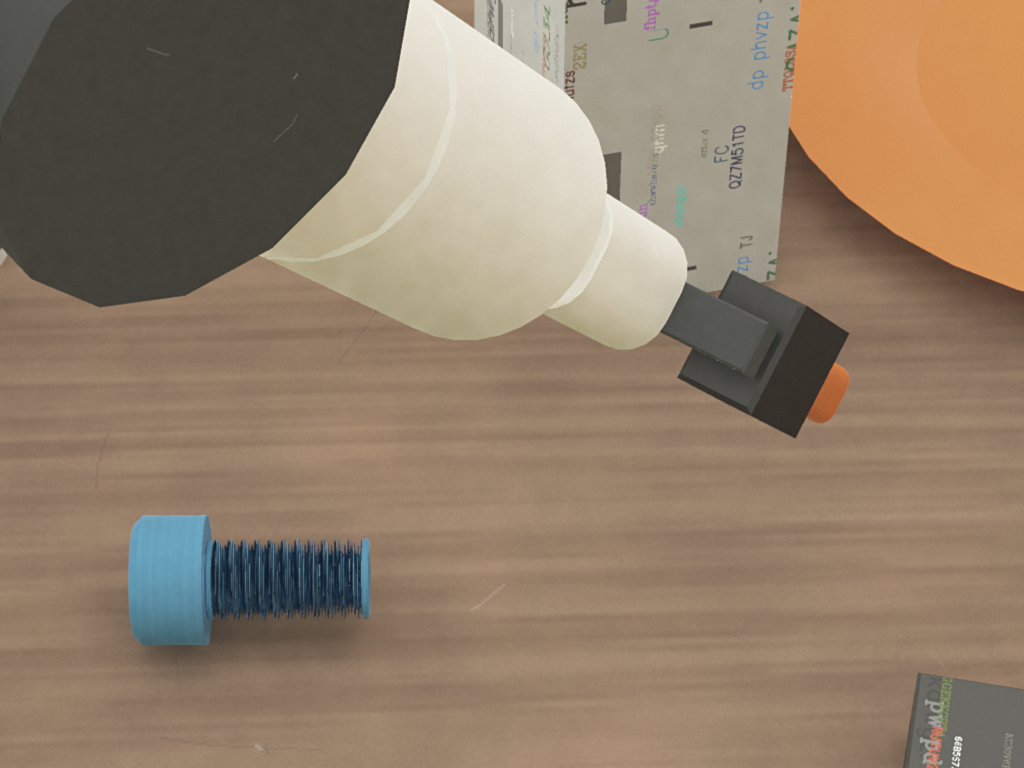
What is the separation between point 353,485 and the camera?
0.760 meters

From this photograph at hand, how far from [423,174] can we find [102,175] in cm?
8.3

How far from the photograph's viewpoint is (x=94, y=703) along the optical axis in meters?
0.714

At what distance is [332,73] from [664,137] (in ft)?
1.159

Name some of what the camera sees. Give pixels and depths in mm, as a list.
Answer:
- bolt (232, 579): 711 mm

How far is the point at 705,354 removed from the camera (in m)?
0.554

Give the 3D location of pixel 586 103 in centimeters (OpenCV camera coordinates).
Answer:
(1.8, -6.9, 74.2)

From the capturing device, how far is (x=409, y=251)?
48.1 cm

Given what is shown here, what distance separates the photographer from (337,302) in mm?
802

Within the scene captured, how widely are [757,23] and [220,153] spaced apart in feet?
1.150

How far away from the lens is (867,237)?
81.9 cm

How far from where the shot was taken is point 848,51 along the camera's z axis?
2.800 feet

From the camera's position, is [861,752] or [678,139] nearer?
[861,752]

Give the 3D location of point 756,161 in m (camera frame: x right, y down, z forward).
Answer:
(0.063, -0.057, 0.772)

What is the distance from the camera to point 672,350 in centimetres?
79.1

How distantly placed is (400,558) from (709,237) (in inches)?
4.82

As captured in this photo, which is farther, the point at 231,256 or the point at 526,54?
the point at 526,54
